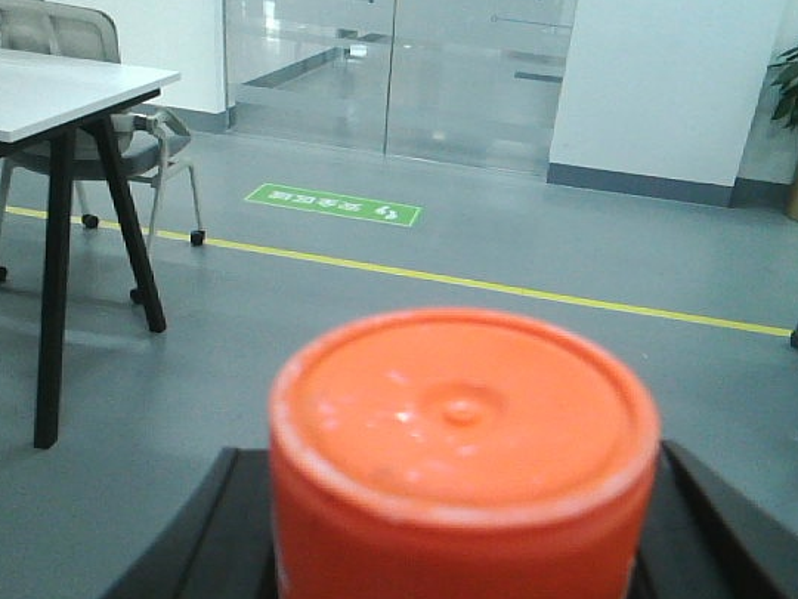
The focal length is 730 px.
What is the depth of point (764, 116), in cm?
377.4
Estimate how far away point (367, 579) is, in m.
0.072
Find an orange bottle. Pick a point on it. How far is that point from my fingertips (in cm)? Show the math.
Where the fingertips would meet: at (440, 475), depth ≈ 12.0 cm
Orange bottle: at (463, 451), depth ≈ 7.7 cm
Ahead = object depth - fingertip depth = 7.7 - 12.0 = -4.3 cm
Right of the fingertips ≈ 0.2 cm
Down from the fingertips ≈ -1.3 cm
Straight-line distance = sqrt(ahead^2 + right^2 + down^2) = sqrt((-4.3)^2 + 0.2^2 + (-1.3)^2) = 4.5 cm
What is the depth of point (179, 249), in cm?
274.2
